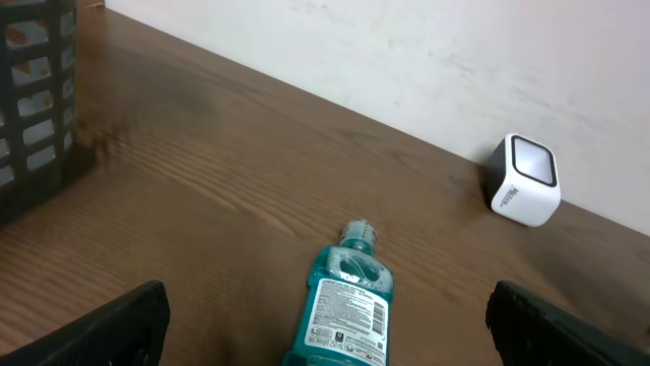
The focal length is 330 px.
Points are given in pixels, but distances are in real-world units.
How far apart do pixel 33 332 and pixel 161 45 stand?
19.72 inches

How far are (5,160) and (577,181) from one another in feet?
2.467

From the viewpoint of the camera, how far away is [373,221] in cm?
38.2

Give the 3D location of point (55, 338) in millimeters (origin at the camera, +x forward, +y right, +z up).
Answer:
(65, -54, -31)

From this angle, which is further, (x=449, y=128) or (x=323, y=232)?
(x=449, y=128)

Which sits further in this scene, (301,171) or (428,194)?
(428,194)

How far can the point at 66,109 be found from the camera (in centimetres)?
23.7

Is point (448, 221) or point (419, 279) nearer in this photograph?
point (419, 279)

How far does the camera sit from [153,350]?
9.1 cm

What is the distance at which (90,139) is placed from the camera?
33.2cm

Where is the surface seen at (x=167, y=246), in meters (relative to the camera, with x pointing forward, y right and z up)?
(0.269, -0.132, -0.051)

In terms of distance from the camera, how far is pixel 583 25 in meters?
0.465

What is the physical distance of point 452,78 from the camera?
54.3 centimetres

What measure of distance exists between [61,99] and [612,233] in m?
0.775

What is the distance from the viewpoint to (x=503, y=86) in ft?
1.740

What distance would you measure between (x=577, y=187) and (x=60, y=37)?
2.414ft

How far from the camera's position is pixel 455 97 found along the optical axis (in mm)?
557
